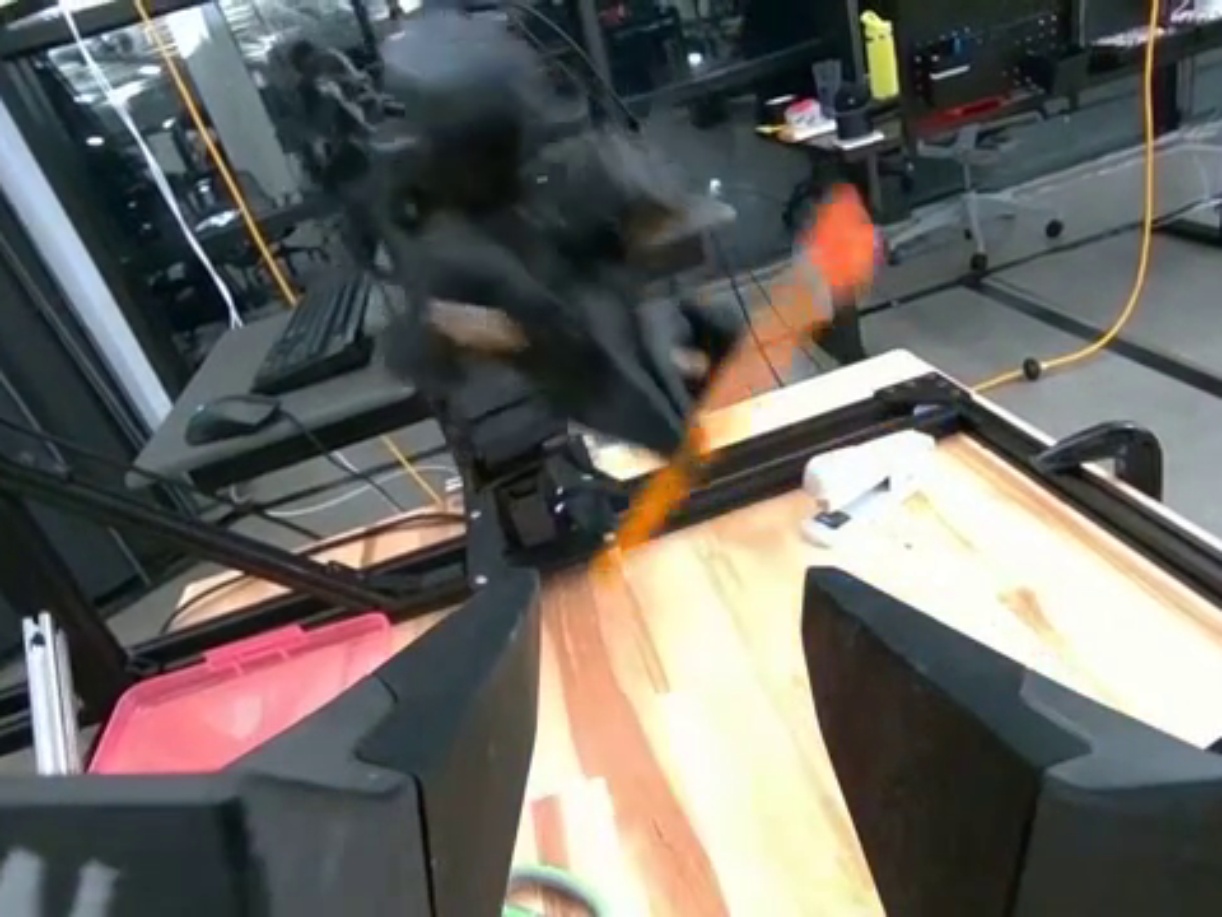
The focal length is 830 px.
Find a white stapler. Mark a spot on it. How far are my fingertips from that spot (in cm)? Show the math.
Where the fingertips would meet: at (682, 599), depth ≈ 10.9 cm
White stapler: at (861, 480), depth ≈ 62.1 cm
Ahead = object depth - fingertip depth = 62.1 - 10.9 = 51.2 cm
Right of the fingertips ≈ 18.5 cm
Down from the fingertips ≈ -0.2 cm
Straight-line distance = √(ahead² + right² + down²) = √(51.2² + 18.5² + (-0.2)²) = 54.4 cm
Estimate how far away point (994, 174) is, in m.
3.50
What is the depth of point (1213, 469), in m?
1.91
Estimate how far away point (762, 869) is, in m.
0.40
